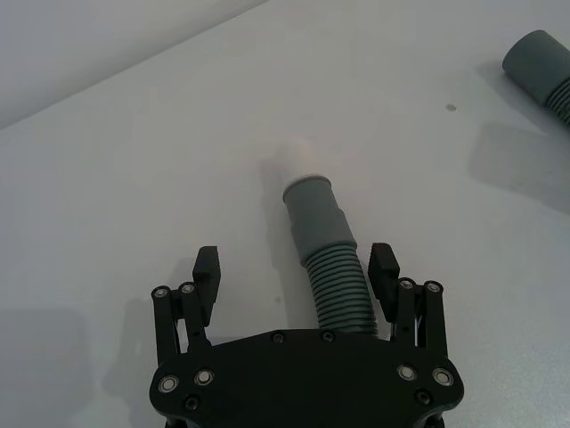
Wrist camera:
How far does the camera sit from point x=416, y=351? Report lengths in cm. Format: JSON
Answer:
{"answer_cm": 10.5}
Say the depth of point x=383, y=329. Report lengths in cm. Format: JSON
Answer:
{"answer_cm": 15.6}
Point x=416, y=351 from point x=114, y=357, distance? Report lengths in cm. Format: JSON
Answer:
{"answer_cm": 14.6}
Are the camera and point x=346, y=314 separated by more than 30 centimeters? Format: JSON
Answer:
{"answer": false}
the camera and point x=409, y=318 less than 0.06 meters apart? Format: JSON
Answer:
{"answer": false}
